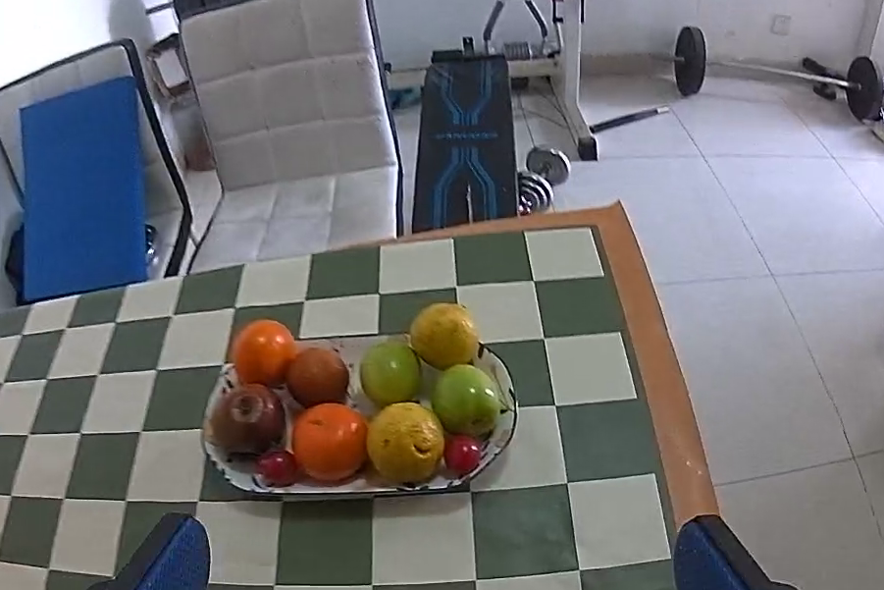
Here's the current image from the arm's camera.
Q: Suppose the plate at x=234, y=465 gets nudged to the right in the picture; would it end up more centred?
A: yes
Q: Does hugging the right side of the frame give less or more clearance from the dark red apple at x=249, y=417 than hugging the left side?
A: more
